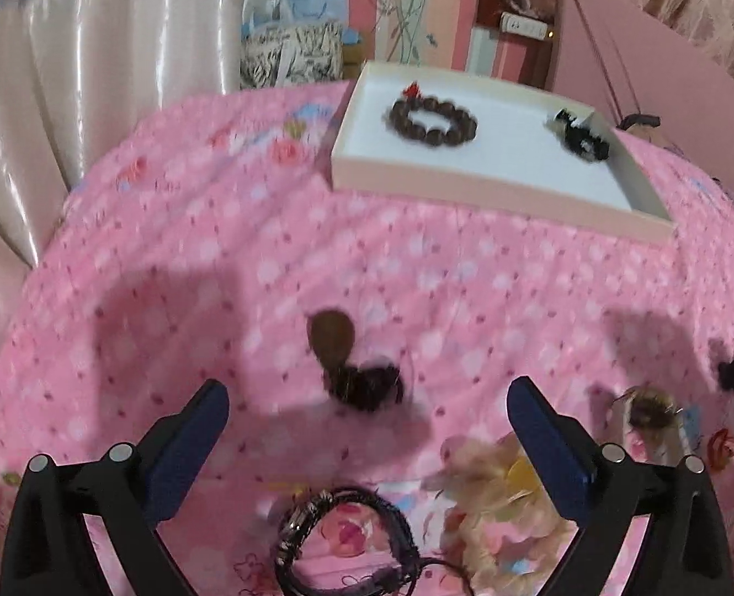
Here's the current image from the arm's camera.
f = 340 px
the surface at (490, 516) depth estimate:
12.9 centimeters
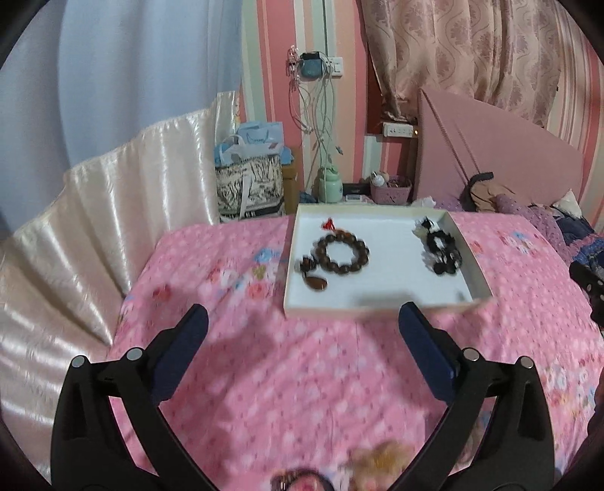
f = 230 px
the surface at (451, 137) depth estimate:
83.5 centimeters
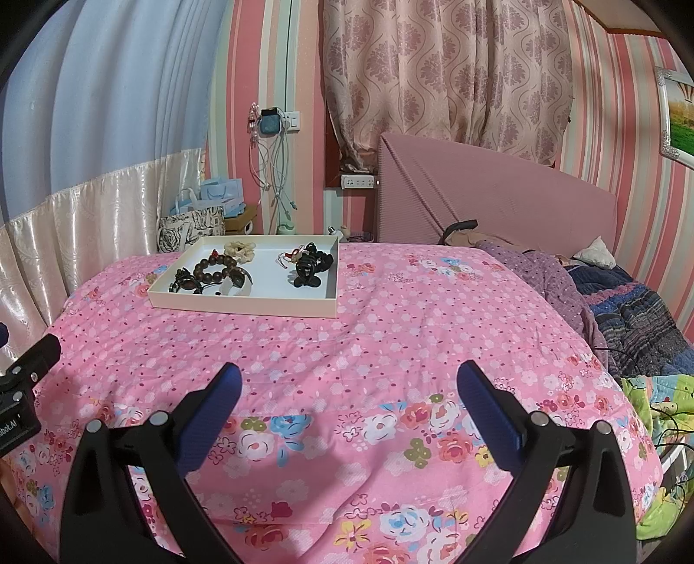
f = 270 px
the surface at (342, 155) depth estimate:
108.5 centimeters
